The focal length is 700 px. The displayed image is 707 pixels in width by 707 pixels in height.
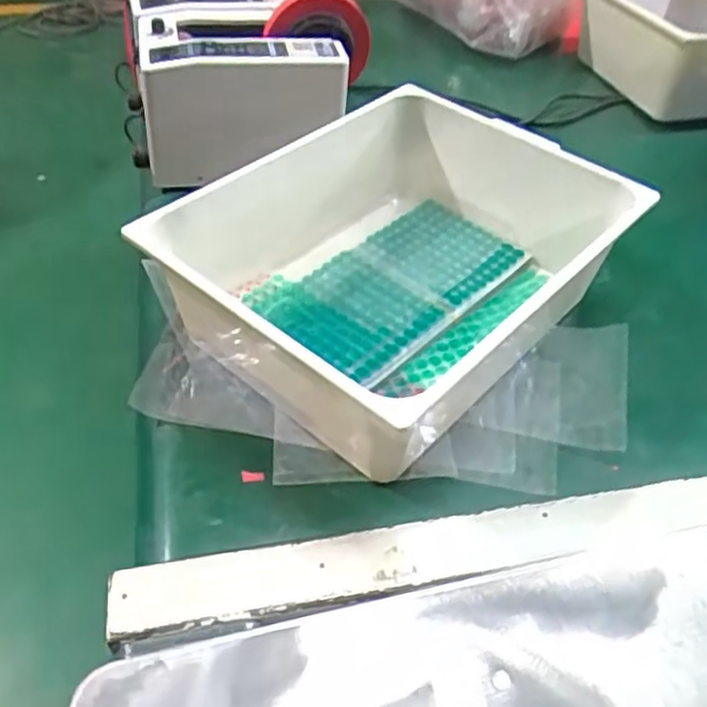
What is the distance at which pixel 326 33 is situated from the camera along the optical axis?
788 millimetres

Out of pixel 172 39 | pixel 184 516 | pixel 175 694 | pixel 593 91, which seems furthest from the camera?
pixel 593 91

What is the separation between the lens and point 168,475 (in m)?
0.53

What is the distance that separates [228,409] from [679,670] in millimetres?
370

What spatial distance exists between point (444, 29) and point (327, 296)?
649 millimetres

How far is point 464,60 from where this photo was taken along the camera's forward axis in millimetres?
1140

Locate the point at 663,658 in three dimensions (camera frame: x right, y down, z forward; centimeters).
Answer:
(14.1, 13.8, 31.8)

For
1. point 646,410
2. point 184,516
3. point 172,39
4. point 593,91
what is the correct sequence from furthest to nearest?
point 593,91 > point 172,39 > point 646,410 > point 184,516

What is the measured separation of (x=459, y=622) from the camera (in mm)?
325

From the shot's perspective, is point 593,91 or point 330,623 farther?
point 593,91

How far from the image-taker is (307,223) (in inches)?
26.84

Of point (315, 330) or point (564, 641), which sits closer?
point (564, 641)

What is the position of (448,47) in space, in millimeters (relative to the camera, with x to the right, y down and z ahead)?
(151, -485, 1111)

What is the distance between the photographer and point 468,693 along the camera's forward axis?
303 millimetres

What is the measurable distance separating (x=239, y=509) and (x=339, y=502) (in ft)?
0.24

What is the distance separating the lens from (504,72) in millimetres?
1179

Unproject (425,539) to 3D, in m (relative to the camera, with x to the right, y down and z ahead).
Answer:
(0.051, 0.131, 0.494)

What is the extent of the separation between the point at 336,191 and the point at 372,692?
50.9 centimetres

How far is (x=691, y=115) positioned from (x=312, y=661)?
0.96m

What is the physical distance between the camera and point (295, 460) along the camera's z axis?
54.2 centimetres

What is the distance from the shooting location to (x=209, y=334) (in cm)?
60.7

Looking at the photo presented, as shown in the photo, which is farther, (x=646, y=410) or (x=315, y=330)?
(x=315, y=330)

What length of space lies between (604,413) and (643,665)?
0.910 feet
